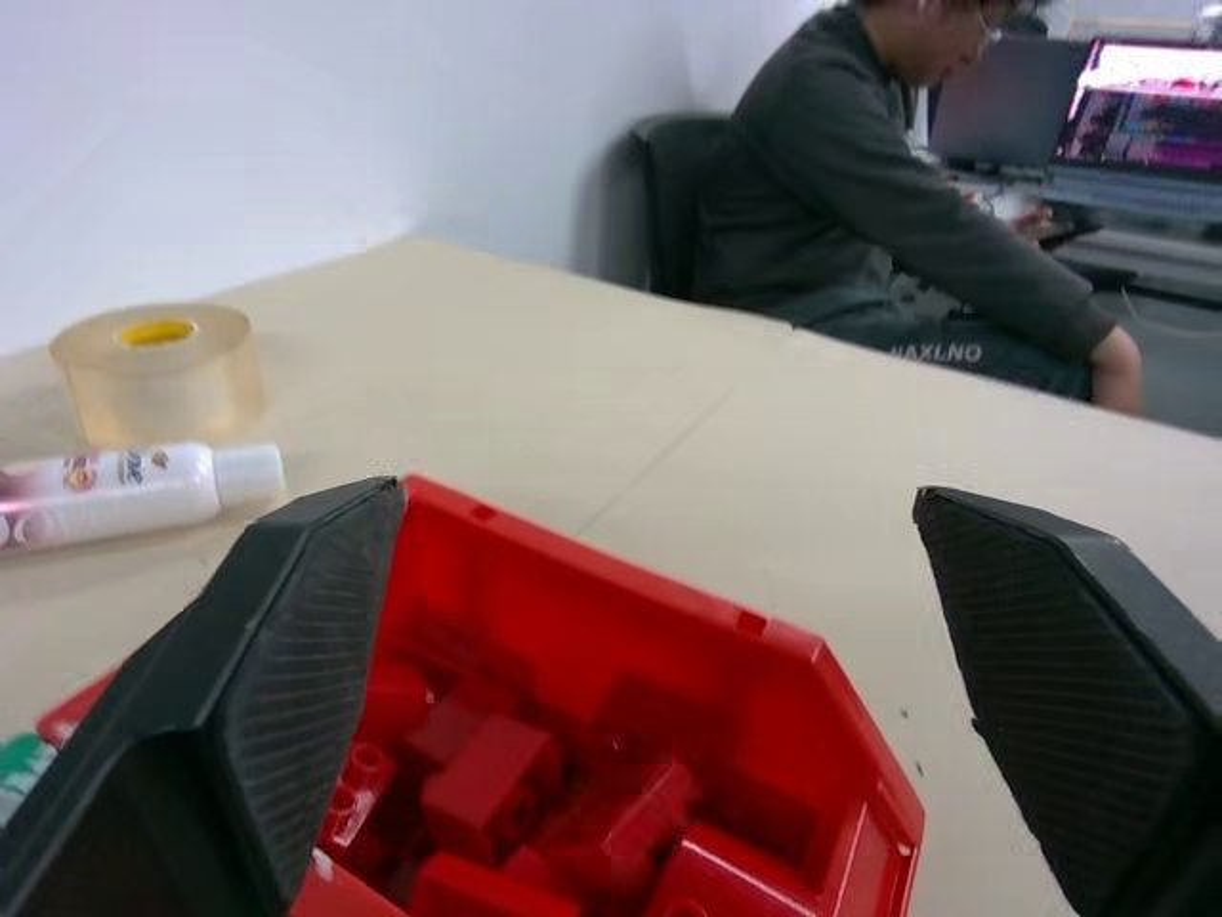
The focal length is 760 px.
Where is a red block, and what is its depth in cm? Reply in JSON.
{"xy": [485, 801], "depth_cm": 20.2}
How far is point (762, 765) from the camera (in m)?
0.221
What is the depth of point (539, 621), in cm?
25.1
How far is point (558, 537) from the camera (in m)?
0.254
